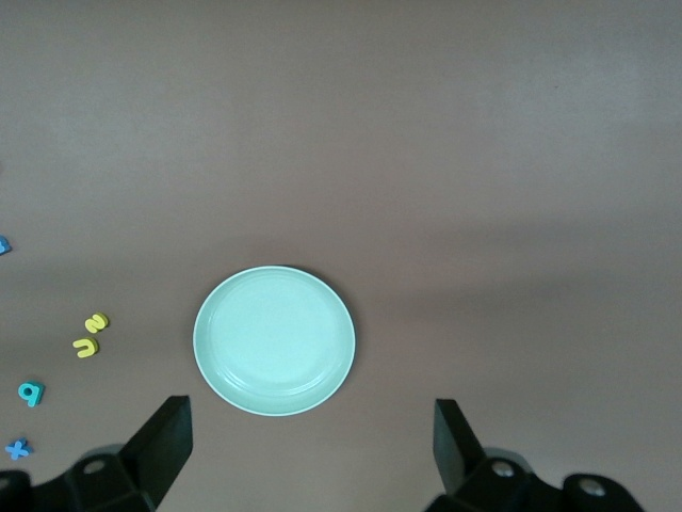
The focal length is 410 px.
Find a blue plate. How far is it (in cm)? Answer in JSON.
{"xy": [273, 330], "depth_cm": 52.7}
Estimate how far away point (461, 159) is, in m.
0.490
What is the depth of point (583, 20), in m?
0.460
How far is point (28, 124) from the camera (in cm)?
47.0
